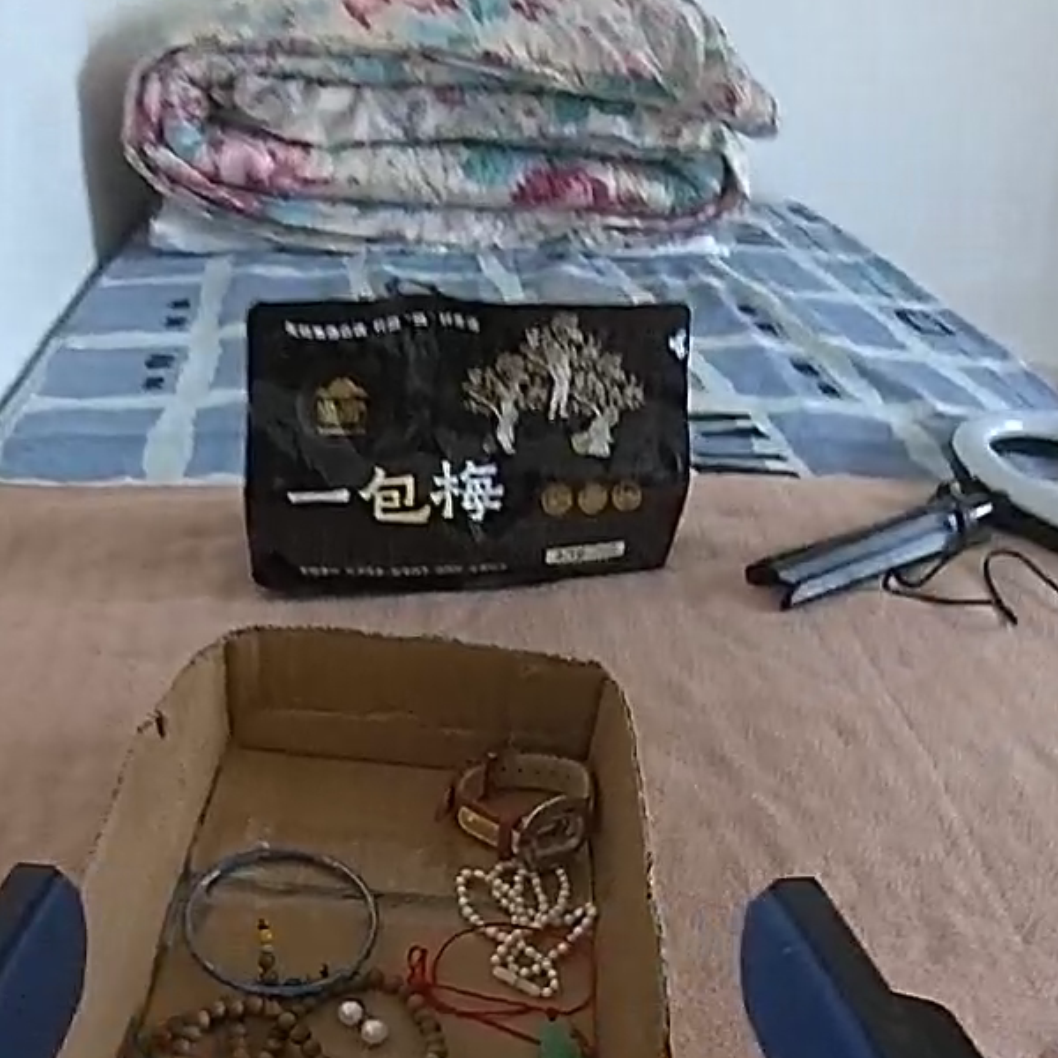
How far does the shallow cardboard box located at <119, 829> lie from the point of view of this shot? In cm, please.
34.8 cm

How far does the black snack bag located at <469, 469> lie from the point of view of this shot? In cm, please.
54.9 cm

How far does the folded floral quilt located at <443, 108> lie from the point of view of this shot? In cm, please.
110.5 cm

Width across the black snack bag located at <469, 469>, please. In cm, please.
15.0 cm

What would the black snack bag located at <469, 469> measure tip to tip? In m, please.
0.235 m

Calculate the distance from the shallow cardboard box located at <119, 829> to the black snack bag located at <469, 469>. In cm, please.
27.8 cm

